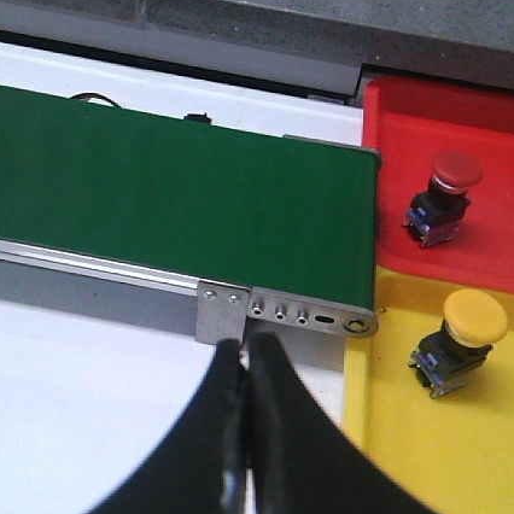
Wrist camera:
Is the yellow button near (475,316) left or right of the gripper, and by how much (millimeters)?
That's 134 millimeters right.
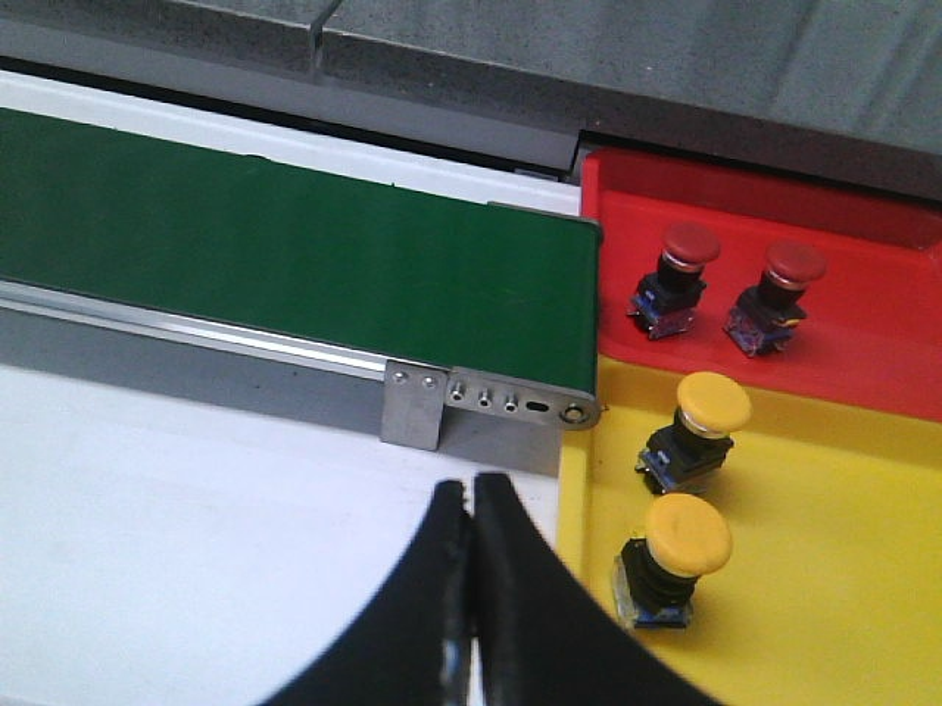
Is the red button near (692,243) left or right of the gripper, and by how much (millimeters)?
That's 137 millimeters right.
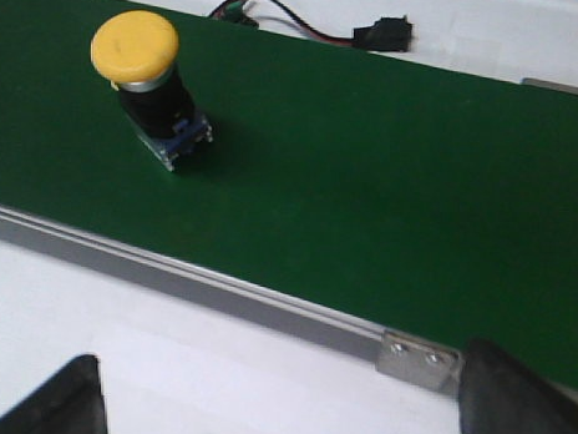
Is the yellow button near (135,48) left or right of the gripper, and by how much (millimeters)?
That's 60 millimeters left.
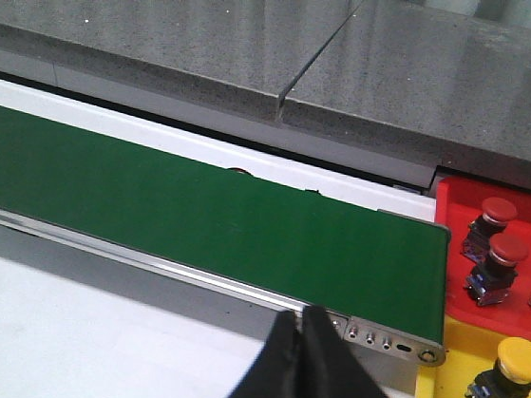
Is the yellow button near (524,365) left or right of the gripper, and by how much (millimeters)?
That's 168 millimeters right.
